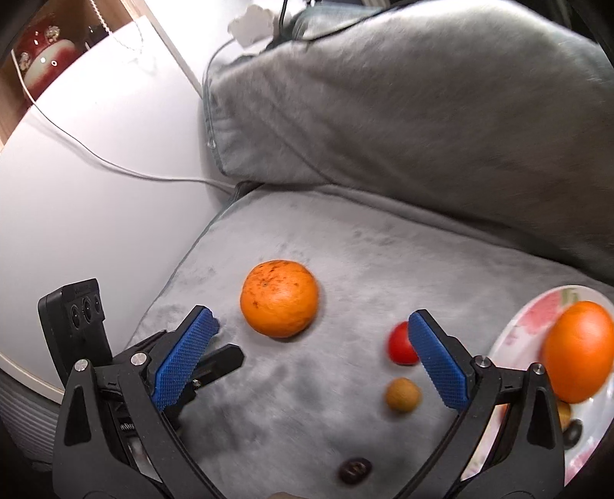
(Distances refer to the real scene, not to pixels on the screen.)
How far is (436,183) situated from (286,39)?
7.99 inches

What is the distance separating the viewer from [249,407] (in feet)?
0.569

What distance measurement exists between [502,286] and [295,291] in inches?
7.09

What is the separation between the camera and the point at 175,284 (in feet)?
1.079

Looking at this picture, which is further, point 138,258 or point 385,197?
point 138,258

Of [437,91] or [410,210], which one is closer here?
[437,91]

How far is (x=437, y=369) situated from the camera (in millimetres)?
72

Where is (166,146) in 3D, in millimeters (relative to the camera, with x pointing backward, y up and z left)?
(-298, 148, 221)

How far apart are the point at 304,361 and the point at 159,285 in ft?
0.975

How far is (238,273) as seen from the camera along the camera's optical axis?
0.285 meters

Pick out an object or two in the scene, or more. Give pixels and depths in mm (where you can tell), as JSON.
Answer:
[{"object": "floral plate", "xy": [533, 319]}, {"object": "cable", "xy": [115, 169]}, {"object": "red tomato", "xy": [401, 344], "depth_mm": 145}, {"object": "dark fruit", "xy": [355, 470]}, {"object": "small brown fruit", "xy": [402, 394], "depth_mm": 125}]

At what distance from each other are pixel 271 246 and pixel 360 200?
123 millimetres

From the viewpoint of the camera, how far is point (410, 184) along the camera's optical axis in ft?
0.680

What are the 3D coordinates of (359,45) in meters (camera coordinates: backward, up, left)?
(-0.122, 0.140, -0.036)

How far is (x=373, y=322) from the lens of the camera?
18.5 centimetres

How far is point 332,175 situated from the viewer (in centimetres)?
28.6

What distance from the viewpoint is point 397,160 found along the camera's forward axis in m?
0.190
